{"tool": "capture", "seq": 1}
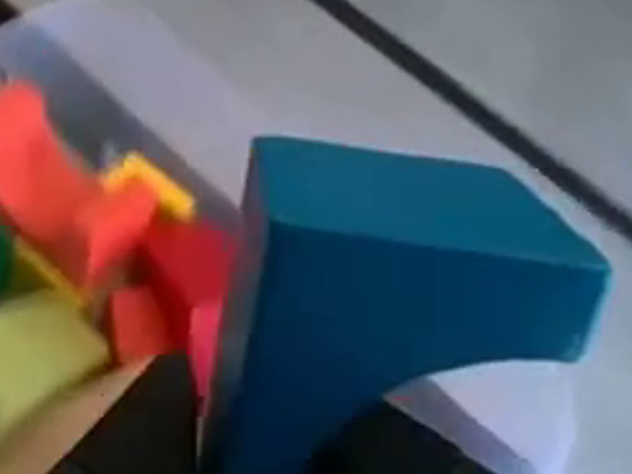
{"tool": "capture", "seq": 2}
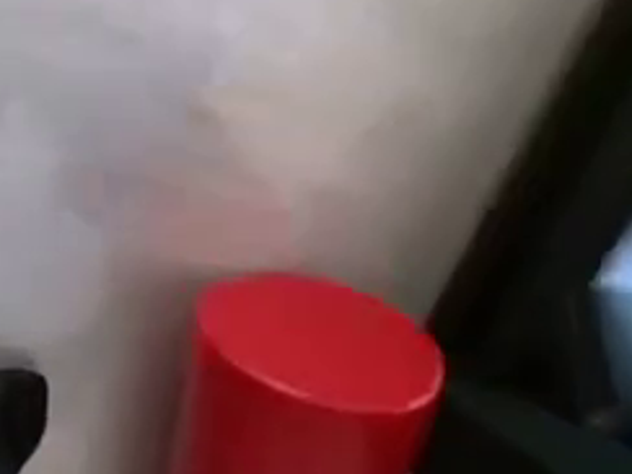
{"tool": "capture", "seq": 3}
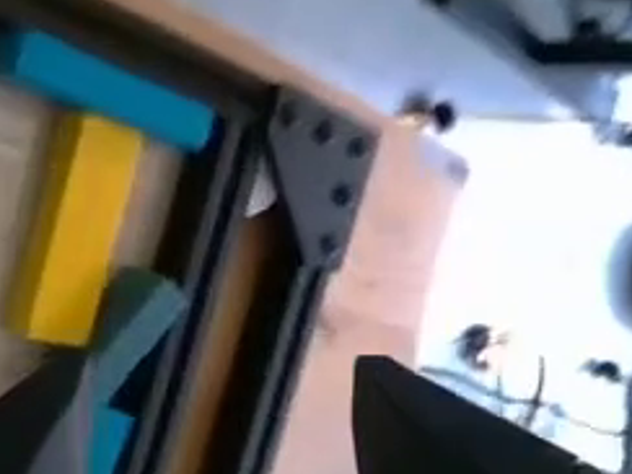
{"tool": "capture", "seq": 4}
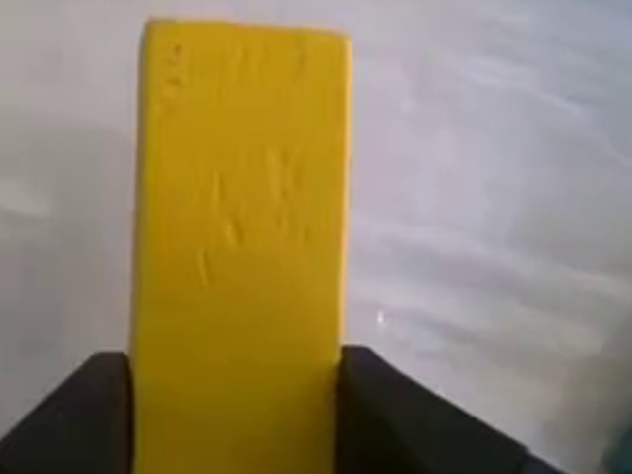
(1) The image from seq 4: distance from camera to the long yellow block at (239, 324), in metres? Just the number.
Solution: 0.101
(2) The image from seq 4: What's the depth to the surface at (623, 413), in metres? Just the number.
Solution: 0.188
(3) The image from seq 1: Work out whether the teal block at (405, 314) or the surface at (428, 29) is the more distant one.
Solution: surface at (428, 29)
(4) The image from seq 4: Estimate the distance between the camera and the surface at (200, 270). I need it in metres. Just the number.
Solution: 0.100
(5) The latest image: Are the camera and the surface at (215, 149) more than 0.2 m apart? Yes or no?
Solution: No.
